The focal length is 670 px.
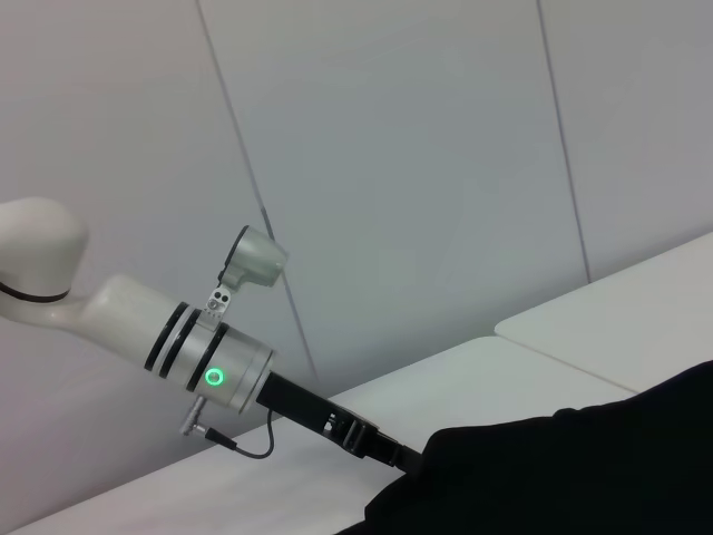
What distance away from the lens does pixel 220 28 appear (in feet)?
2.36

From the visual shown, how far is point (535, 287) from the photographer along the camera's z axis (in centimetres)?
89.9

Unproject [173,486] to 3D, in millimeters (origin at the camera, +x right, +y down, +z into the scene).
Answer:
(-189, 216, 679)

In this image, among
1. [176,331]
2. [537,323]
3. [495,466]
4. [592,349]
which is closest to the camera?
[176,331]

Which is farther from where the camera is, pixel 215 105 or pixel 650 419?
pixel 215 105

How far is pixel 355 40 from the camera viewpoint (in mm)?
763

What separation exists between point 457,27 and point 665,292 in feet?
1.29

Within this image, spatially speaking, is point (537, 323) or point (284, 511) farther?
point (537, 323)

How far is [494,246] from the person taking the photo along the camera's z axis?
870mm

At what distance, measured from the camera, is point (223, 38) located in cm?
72.2

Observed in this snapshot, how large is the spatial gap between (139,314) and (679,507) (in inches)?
14.89

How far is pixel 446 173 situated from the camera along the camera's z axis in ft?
2.72

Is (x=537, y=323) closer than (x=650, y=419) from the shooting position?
No

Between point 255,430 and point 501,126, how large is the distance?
467mm

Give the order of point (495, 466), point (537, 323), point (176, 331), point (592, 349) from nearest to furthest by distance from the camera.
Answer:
point (176, 331) < point (495, 466) < point (592, 349) < point (537, 323)

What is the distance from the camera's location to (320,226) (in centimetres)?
79.9

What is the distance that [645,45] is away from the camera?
2.852ft

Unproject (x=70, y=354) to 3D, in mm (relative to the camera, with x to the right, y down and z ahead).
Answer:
(-316, 92, 737)

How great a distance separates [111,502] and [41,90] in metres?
0.42

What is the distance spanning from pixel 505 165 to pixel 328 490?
465mm

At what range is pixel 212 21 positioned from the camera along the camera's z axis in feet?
2.35

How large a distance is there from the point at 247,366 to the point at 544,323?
1.469 ft

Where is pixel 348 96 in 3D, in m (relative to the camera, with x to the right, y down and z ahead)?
(-0.017, -0.199, 0.774)
